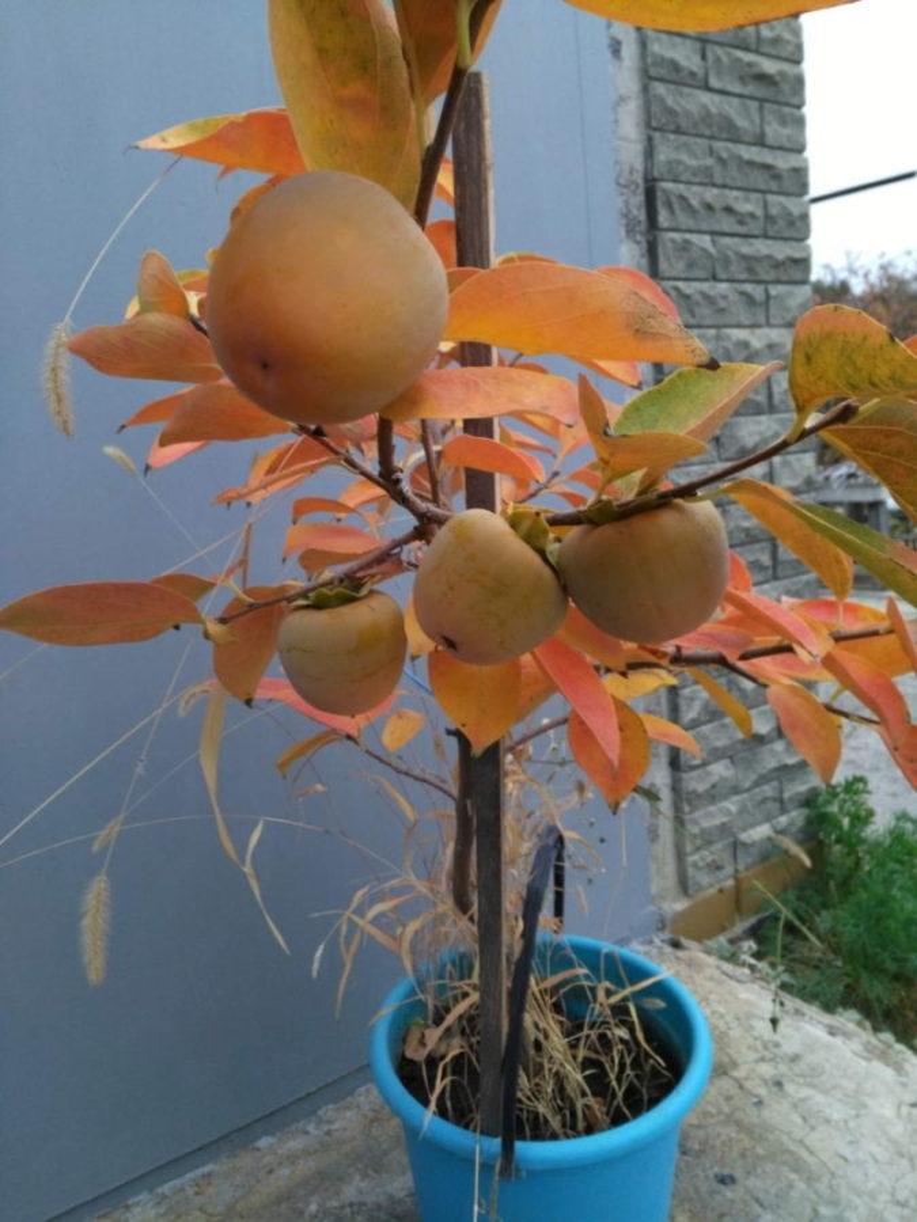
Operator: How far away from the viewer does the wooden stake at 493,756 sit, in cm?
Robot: 77.8 centimeters
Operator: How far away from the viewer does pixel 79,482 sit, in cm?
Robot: 111.4 centimeters
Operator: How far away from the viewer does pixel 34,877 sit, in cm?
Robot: 110.7 centimeters
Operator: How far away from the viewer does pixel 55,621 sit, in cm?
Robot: 63.3 centimeters
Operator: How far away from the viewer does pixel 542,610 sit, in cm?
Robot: 58.2 centimeters
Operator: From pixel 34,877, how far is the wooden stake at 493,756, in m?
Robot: 0.527 meters
